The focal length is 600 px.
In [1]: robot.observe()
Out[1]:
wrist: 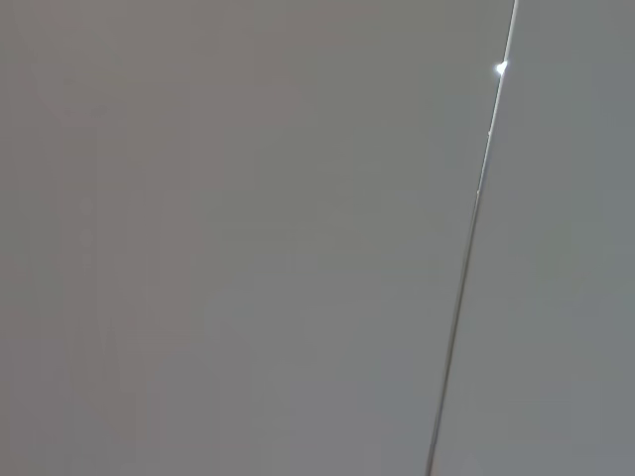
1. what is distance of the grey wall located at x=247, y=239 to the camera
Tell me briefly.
15.2 inches.
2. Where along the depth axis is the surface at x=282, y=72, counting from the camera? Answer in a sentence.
It's roughly 16.5 inches from the lens.
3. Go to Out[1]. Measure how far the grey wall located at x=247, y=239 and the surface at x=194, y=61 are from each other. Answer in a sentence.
They're about 5.3 inches apart.
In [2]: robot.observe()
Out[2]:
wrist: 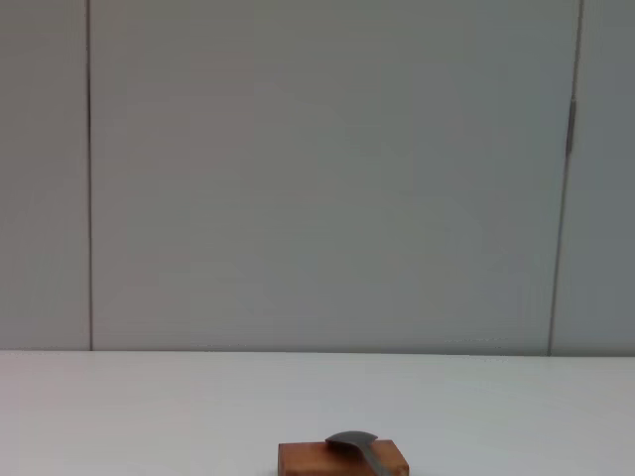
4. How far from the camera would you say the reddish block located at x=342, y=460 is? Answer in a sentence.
It's about 11.6 inches away.
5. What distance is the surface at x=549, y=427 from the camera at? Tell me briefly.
About 15.3 inches.
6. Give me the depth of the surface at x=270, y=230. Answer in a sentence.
The camera is 19.8 inches from the surface at x=270, y=230.
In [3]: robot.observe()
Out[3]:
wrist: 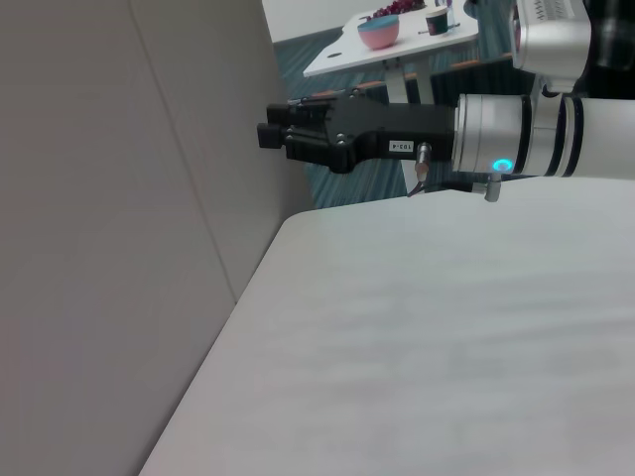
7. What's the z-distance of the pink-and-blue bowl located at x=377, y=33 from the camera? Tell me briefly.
Around 71.0 inches.
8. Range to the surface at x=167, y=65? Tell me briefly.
Somewhere near 23.2 inches.
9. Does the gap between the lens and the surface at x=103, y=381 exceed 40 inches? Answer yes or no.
no
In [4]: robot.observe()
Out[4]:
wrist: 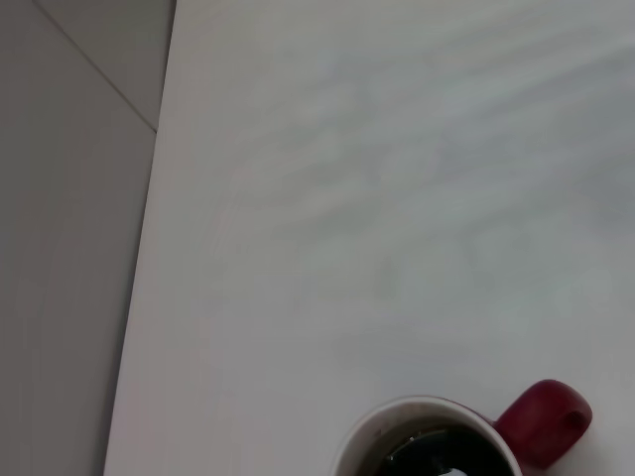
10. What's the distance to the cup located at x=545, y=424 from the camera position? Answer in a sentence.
The cup located at x=545, y=424 sits about 9.5 inches away.
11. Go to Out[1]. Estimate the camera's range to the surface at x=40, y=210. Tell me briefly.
Depth: 15.6 inches.
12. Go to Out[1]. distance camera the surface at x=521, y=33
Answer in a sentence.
I'd say 16.5 inches.
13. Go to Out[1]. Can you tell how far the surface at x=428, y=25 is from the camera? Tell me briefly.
16.7 inches from the camera.
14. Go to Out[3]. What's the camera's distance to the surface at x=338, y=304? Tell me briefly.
About 24.0 inches from the camera.
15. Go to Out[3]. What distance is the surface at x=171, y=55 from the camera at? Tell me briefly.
Depth: 23.6 inches.
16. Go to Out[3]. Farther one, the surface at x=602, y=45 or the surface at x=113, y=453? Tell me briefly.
Looks like the surface at x=113, y=453.
